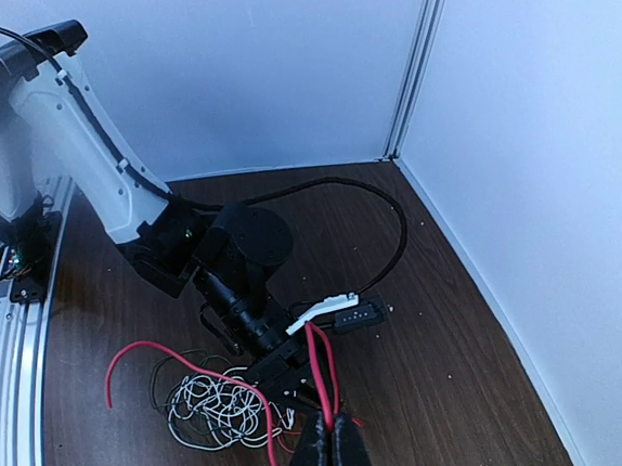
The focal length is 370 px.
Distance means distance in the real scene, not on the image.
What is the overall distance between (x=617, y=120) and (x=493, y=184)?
258mm

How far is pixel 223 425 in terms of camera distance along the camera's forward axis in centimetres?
39.9

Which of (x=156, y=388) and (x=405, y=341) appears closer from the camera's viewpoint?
(x=156, y=388)

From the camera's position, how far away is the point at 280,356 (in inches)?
12.53

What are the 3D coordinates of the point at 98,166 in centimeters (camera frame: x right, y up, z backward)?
(-18.4, 5.7, -27.8)

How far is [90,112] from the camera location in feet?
0.861

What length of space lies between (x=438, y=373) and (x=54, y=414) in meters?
0.535

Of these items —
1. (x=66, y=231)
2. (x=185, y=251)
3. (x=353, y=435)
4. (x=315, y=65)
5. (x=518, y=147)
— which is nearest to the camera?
(x=353, y=435)

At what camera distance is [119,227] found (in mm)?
307

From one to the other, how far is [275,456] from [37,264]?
48.4 cm

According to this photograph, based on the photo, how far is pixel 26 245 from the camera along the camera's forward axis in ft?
1.563

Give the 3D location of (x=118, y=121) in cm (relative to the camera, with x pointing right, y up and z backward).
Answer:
(-37.5, 21.5, -62.7)

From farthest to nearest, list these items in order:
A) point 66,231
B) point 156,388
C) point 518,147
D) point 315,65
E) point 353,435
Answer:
1. point 315,65
2. point 66,231
3. point 518,147
4. point 156,388
5. point 353,435

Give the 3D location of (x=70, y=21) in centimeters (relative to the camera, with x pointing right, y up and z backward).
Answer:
(-22.5, 19.6, -25.2)

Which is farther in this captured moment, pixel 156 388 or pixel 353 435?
pixel 156 388

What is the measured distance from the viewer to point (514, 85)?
485mm

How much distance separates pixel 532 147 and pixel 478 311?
10.96 inches

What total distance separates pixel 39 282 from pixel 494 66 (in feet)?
2.704

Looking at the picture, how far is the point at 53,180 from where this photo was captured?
66.2cm

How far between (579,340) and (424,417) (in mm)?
253

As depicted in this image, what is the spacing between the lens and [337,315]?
1.105 ft

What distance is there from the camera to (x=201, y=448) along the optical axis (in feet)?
1.227

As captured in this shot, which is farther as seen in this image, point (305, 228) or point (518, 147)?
point (305, 228)
